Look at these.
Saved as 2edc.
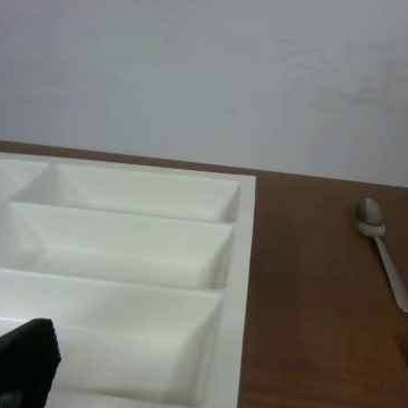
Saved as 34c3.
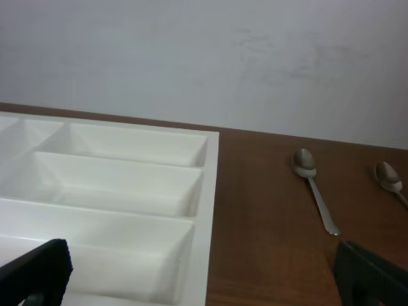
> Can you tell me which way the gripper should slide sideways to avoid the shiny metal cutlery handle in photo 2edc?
left
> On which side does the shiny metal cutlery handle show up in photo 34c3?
right
